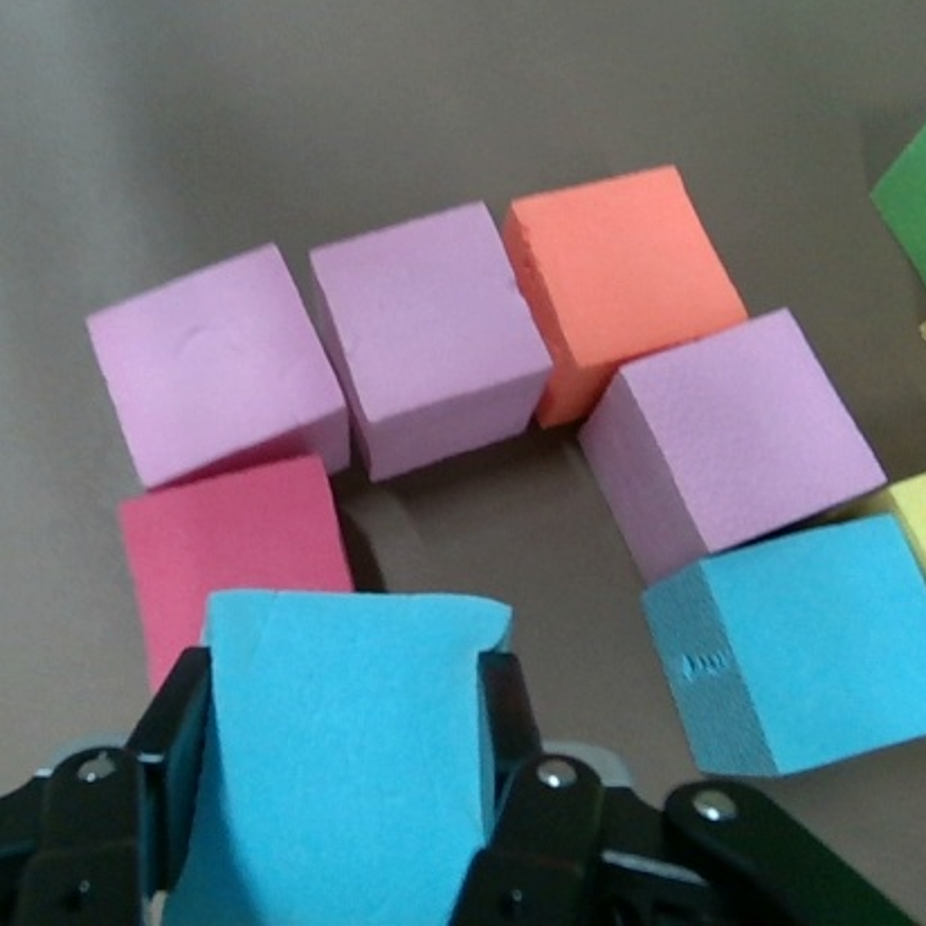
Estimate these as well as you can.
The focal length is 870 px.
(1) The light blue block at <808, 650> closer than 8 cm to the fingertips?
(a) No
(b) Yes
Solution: a
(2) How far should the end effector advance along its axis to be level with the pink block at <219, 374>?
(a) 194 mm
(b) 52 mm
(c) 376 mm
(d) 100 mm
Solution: d
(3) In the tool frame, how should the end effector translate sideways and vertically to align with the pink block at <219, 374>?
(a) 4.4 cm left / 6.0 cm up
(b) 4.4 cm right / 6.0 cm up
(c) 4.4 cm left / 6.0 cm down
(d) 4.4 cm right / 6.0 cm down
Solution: a
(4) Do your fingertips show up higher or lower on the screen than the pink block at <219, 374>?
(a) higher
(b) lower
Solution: b
